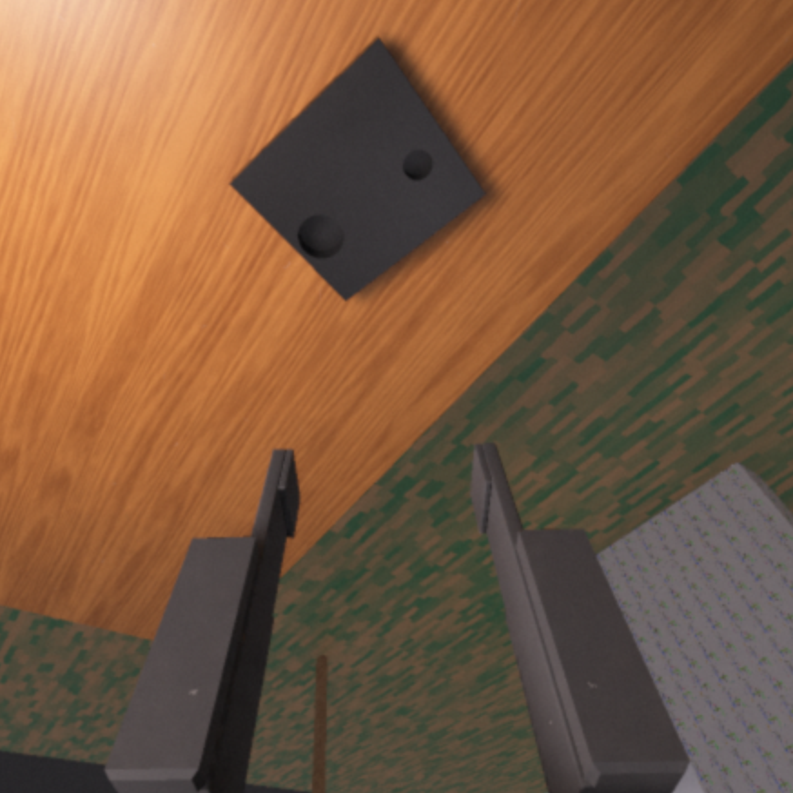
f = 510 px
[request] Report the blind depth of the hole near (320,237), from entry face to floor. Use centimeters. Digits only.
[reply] 1.5
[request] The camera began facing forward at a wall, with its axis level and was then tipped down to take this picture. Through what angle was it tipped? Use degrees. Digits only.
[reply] 50
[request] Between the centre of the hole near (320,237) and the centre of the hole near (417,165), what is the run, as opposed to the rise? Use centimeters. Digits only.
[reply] 8.9
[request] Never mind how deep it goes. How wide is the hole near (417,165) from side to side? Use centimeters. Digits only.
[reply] 2.1
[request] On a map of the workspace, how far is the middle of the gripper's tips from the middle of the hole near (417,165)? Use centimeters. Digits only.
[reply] 4.6
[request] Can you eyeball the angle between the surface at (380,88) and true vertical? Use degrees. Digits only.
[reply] 90
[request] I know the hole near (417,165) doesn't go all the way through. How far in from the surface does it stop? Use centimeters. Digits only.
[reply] 1.5
